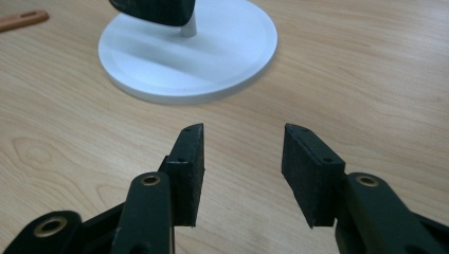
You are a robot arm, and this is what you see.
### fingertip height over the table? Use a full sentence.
The fingertips are 7.3cm off the table.

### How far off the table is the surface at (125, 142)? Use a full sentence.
The surface at (125, 142) is 0.0cm above the table.

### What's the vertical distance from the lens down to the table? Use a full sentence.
The camera is 16.8cm above the table.

